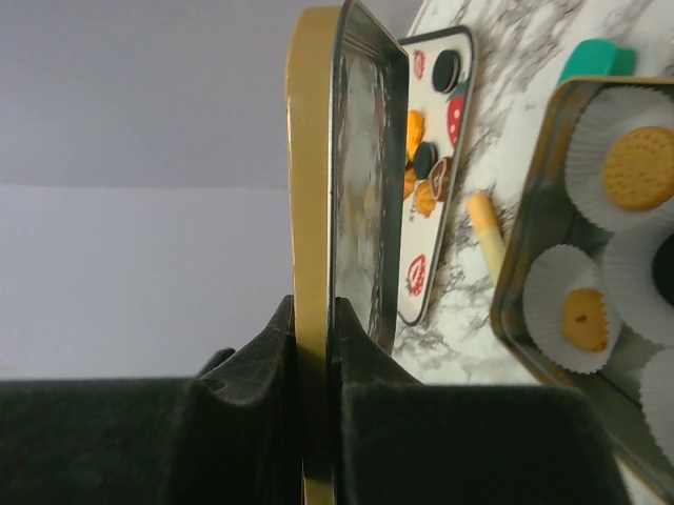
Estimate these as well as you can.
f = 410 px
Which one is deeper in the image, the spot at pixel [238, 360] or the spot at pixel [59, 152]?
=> spot at pixel [59, 152]
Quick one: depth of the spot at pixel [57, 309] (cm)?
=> 76.4
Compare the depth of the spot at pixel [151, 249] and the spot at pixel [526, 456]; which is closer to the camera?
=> spot at pixel [526, 456]
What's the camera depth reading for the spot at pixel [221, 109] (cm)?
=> 70.3
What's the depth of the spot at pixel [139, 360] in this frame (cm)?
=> 76.7
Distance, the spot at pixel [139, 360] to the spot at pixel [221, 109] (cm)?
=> 48.2
